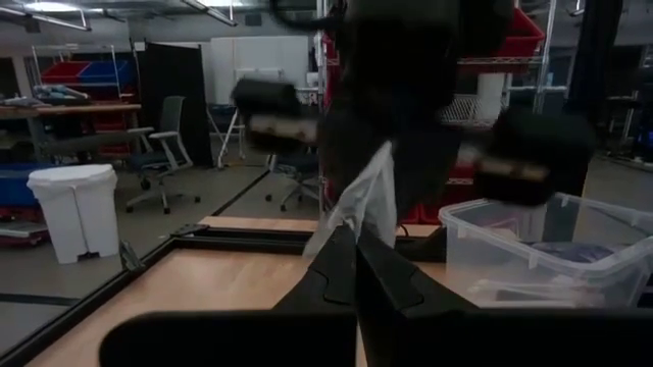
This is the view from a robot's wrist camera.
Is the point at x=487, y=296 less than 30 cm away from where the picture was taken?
no
